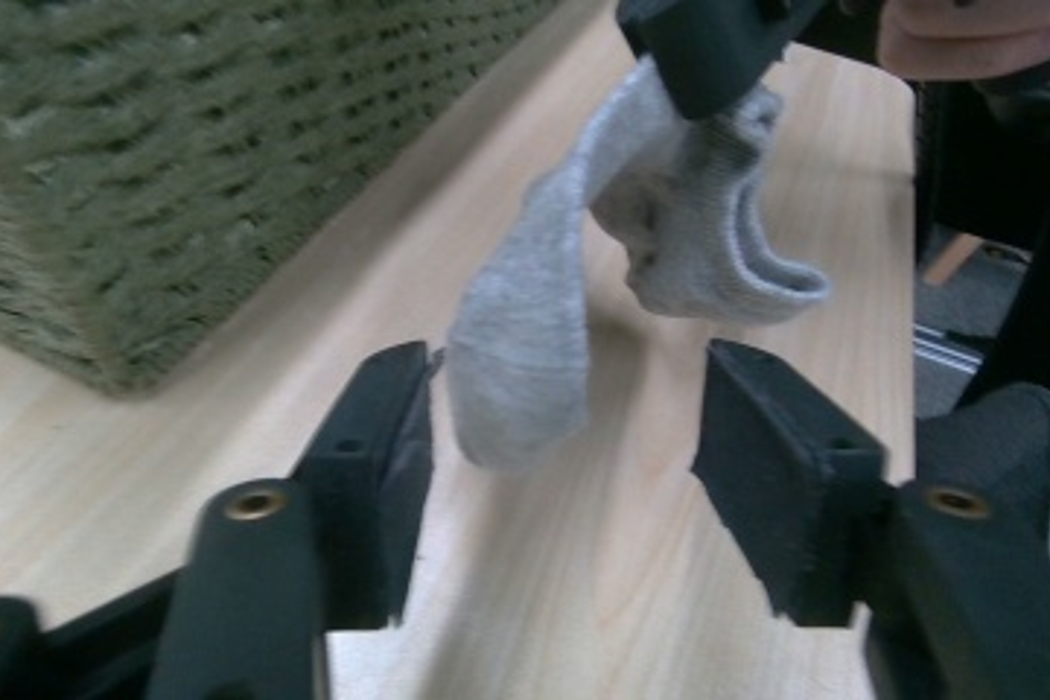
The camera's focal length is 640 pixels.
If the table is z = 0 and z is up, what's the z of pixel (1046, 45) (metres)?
0.092 m
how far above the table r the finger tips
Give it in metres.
0.057 m
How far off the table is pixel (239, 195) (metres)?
0.033 m
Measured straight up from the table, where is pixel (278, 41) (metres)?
0.065 m
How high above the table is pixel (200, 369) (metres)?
0.000 m
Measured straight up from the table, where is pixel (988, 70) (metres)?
0.084 m
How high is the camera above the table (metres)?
0.147 m
